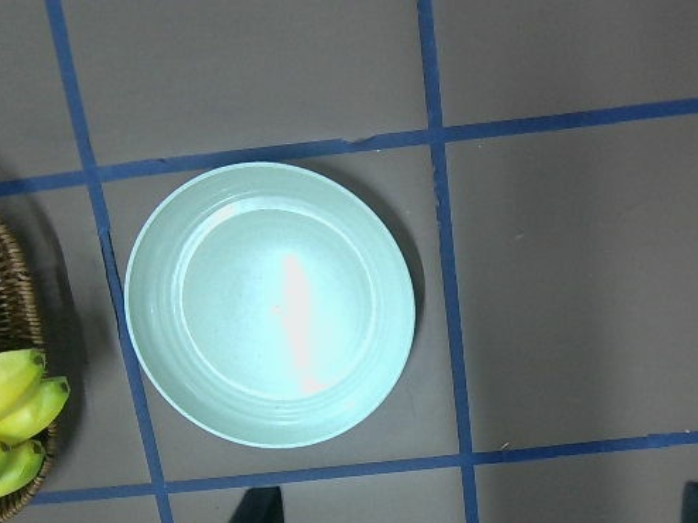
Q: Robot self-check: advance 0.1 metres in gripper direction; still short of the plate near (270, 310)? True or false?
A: True
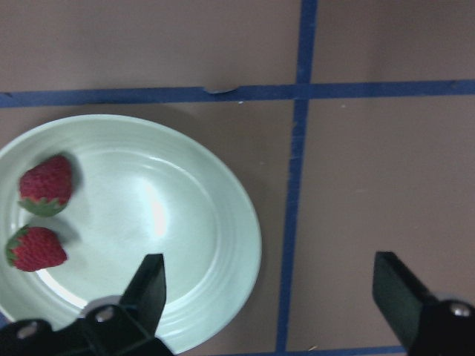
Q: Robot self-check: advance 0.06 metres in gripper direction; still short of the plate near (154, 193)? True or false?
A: True
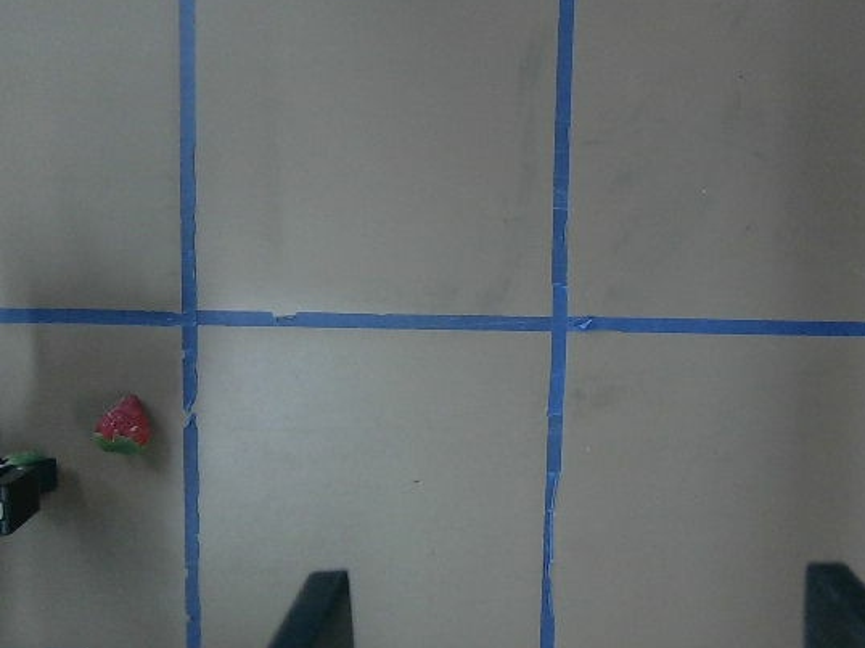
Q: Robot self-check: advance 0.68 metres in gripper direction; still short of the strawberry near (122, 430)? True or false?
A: False
